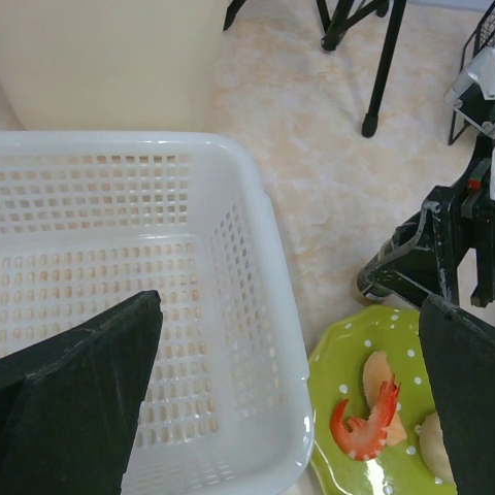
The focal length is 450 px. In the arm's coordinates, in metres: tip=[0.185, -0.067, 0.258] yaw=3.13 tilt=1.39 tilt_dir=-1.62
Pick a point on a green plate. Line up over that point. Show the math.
Green plate: at (380, 329)
Going straight down, the gripper lands at: (215, 416)
Error right in the image ≈ 0.147 m
Error up in the image ≈ 0.084 m
Image right, in the arm's axes = (cos(yaw), sin(yaw)) = (cos(3.13), sin(3.13)) = (-1.000, 0.012)
Image up, in the arm's axes = (-sin(yaw), cos(yaw)) = (-0.012, -1.000)
Move = error right · image right + error up · image up = 0.147 · (-1.000, 0.012) + 0.084 · (-0.012, -1.000) = (-0.148, -0.082) m
New position = tip + move = (0.185, -0.067) + (-0.148, -0.082) = (0.037, -0.149) m
Length of the move = √((-0.148)² + (-0.082)²) = 0.169 m
Lined up already (within 0.02 m)? 0.169 ≥ 0.02, so no
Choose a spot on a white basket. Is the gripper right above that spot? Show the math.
White basket: at (12, 227)
Going straight down, the gripper lands at: (215, 416)
Error right in the image ≈ -0.181 m
Error up in the image ≈ 0.136 m
Image right, in the arm's axes = (cos(yaw), sin(yaw)) = (cos(3.13), sin(3.13)) = (-1.000, 0.012)
Image up, in the arm's axes = (-sin(yaw), cos(yaw)) = (-0.012, -1.000)
Move = error right · image right + error up · image up = -0.181 · (-1.000, 0.012) + 0.136 · (-0.012, -1.000) = (0.179, -0.138) m
New position = tip + move = (0.185, -0.067) + (0.179, -0.138) = (0.364, -0.205) m
Length of the move = √(0.179² + (-0.138)²) = 0.226 m
Lined up (within 0.02 m)? 0.226 ≥ 0.02, so no
